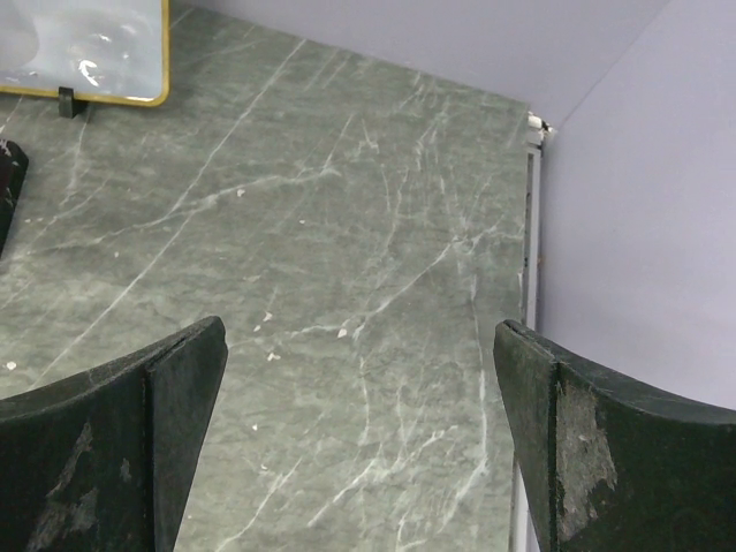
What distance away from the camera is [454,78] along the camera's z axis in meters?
0.622

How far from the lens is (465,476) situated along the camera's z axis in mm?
441

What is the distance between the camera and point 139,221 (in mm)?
475

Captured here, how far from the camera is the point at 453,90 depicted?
24.36 inches

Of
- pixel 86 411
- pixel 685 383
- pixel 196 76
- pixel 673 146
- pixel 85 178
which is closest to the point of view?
pixel 86 411

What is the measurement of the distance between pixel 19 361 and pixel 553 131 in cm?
68.7

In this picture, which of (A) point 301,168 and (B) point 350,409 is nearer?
(B) point 350,409

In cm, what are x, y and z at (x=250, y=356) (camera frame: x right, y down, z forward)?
(-11.5, 7.9, 44.6)

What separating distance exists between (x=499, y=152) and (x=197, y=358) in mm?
552

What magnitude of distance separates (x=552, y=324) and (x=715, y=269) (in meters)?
0.218

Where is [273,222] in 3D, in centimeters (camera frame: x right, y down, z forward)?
(-10.4, -5.8, 50.1)

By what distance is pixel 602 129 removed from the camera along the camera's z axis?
20.40 inches

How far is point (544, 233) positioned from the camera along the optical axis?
1.970ft

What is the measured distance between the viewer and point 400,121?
0.583 m

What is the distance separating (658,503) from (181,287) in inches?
17.90

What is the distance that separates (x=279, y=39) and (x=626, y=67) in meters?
0.429

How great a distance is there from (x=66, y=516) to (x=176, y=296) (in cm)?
40.8

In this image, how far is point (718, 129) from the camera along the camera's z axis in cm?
34.9

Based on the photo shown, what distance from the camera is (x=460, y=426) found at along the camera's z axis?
1.501 ft

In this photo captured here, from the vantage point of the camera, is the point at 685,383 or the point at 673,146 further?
the point at 673,146

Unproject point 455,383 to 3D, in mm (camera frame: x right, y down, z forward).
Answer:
(92, 112, 473)

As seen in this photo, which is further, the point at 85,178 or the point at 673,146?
the point at 85,178

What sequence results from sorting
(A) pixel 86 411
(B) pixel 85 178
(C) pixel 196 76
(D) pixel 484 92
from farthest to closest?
(D) pixel 484 92
(C) pixel 196 76
(B) pixel 85 178
(A) pixel 86 411
